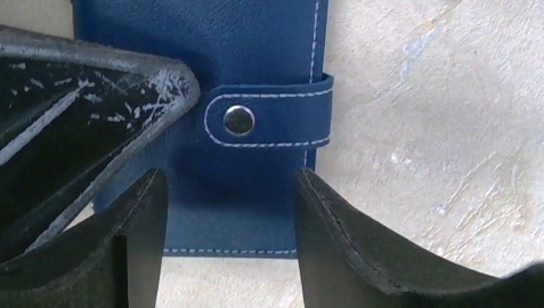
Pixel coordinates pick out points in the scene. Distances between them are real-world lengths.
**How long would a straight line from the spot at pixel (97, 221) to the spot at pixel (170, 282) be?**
4.3 inches

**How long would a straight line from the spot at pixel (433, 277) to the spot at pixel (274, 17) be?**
3.7 inches

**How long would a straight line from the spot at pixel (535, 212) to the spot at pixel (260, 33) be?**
5.2 inches

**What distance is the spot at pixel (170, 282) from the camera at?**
7.9 inches

